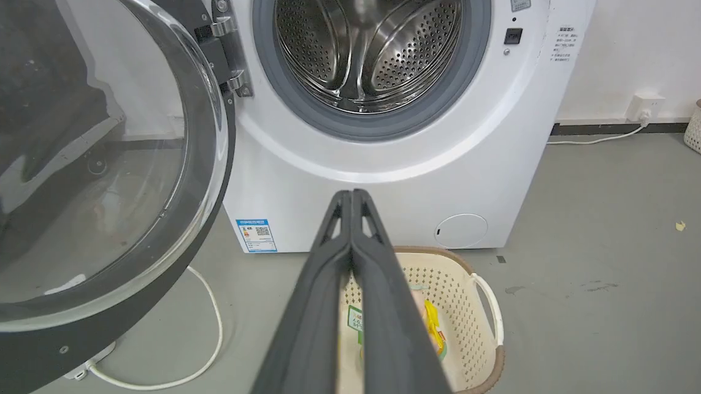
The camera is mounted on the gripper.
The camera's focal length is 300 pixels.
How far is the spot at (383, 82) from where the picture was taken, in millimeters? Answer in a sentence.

The spot at (383, 82) is at a depth of 817 millimeters.

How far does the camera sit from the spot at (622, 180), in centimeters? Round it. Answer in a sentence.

The camera is separated from the spot at (622, 180) by 87 centimeters.

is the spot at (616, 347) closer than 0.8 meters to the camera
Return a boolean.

True

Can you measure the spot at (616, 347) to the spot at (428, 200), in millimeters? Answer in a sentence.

distance from the spot at (616, 347) to the spot at (428, 200) is roughly 437 millimeters

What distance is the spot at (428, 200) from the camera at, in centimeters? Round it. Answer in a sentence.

The camera is separated from the spot at (428, 200) by 59 centimeters.

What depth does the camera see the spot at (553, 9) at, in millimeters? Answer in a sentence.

The camera is separated from the spot at (553, 9) by 365 millimeters.

